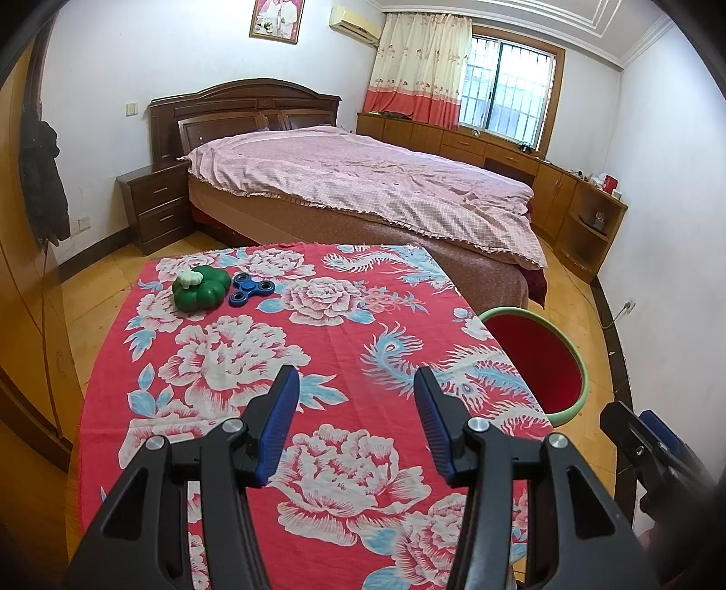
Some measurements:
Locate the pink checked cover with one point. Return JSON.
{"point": [363, 182]}

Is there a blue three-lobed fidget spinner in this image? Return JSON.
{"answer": true}

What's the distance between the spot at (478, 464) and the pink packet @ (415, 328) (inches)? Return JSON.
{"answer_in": null}

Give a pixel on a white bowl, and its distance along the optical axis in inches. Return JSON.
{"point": null, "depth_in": null}

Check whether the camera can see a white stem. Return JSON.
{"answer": true}

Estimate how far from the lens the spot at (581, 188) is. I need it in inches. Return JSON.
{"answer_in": 71.8}

